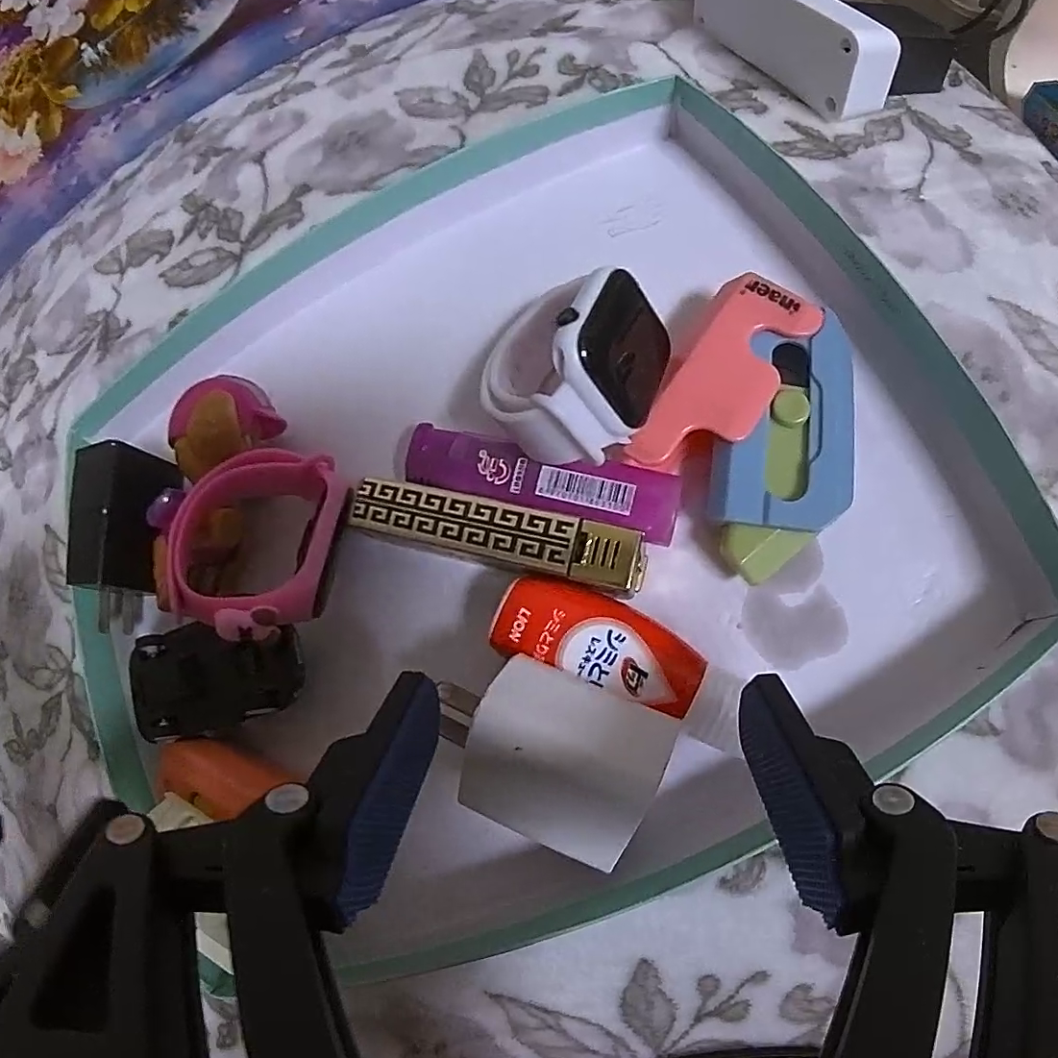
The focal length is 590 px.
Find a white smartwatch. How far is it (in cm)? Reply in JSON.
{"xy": [602, 369], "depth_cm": 13.1}
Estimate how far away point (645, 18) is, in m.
0.23
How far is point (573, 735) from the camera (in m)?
0.12
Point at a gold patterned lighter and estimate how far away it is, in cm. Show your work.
Pixel: (497, 532)
Edges: (492, 564), (505, 503)
Apparent size = √((505 - 492)² + (564 - 503)²) = 62 px
Physical size ≈ 1.6 cm
Distance from the camera = focal length × physical size / apparent size = 590 × 1.6 / 62 = 15.2 cm
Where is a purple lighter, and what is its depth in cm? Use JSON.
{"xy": [545, 479], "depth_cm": 15.7}
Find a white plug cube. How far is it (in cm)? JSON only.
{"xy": [564, 763], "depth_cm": 11.3}
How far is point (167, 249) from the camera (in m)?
0.23
